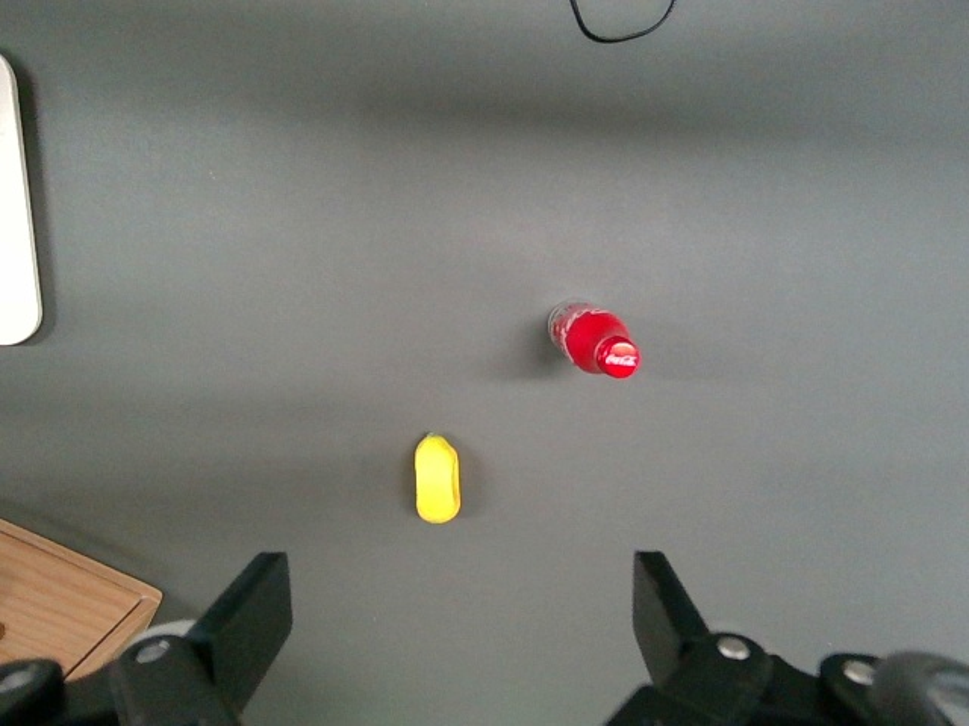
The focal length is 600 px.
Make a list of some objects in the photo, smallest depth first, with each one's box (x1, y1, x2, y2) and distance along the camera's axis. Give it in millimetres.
1. red soda bottle: [548, 301, 640, 378]; 464 mm
2. yellow oblong object: [415, 434, 460, 523]; 568 mm

